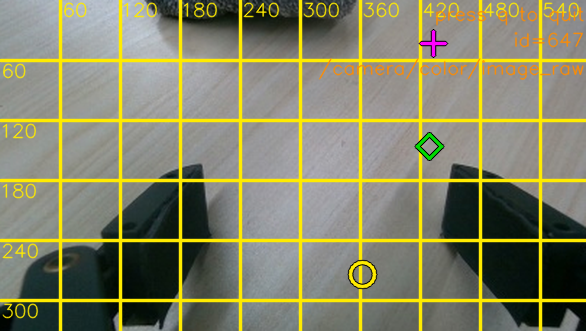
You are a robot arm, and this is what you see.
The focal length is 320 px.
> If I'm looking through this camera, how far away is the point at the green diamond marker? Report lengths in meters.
0.12 m
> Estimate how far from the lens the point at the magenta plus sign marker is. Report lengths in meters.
0.15 m
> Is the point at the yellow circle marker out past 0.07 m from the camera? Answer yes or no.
Yes
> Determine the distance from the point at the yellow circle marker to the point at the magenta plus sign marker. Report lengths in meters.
0.11 m
